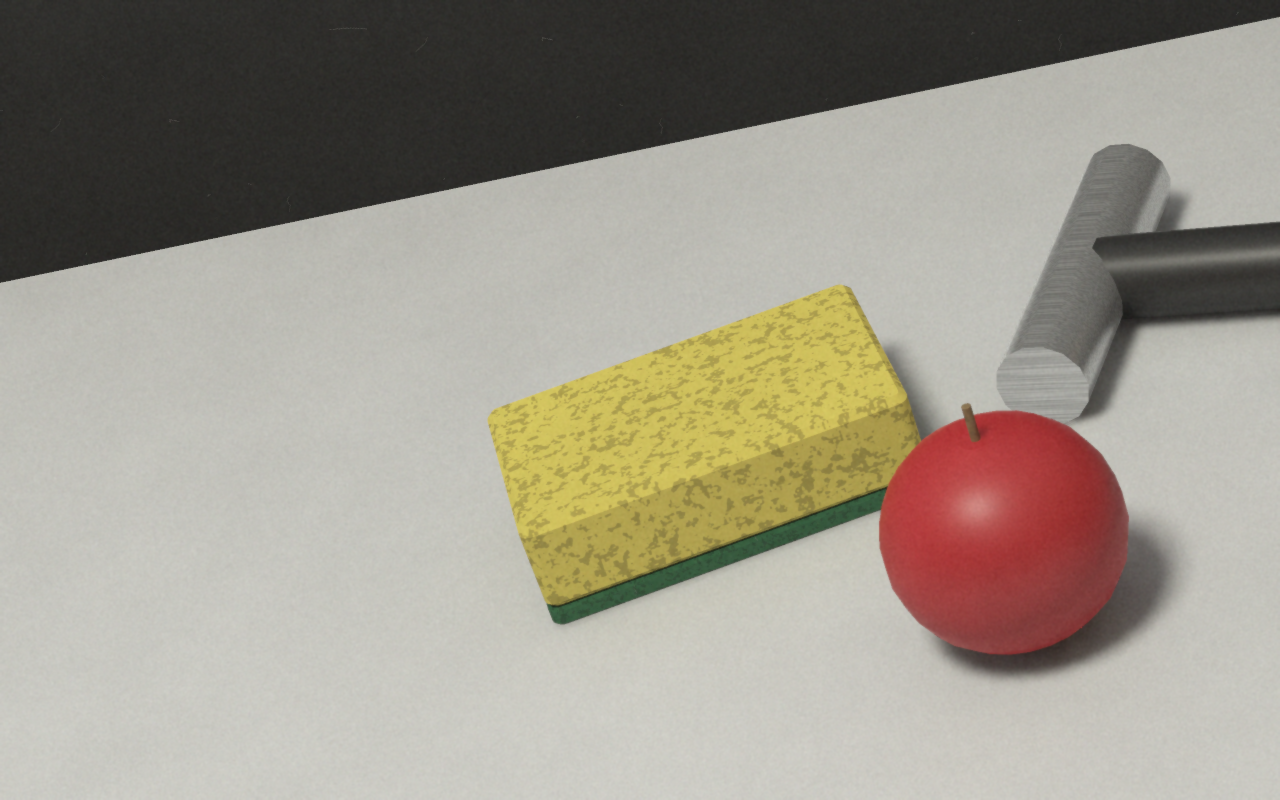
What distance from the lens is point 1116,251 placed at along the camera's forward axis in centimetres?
92.1

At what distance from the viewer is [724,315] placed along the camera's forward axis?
101.0cm

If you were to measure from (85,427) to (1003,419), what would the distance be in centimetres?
39.0

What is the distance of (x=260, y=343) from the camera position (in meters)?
1.09

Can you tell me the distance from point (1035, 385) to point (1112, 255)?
5.2 cm

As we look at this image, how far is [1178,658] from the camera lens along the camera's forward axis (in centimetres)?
79.6

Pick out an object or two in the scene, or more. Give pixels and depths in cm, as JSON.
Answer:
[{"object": "hammer", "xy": [1125, 280], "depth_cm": 91.8}]

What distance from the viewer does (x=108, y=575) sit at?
990 millimetres

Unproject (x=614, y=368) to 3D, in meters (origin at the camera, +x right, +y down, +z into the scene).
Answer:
(-0.007, -0.009, 0.935)

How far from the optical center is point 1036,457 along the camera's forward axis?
79.0cm

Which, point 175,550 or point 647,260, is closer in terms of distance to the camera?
point 175,550

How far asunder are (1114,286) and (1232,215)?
0.228 ft

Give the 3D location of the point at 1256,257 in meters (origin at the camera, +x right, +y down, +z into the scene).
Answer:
(0.174, -0.040, 0.901)

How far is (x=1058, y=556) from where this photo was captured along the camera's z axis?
78.3 centimetres

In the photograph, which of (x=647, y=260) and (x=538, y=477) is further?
(x=647, y=260)

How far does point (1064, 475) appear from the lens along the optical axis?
31.04 inches

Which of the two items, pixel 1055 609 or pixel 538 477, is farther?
pixel 538 477

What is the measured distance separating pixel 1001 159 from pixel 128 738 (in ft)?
1.12
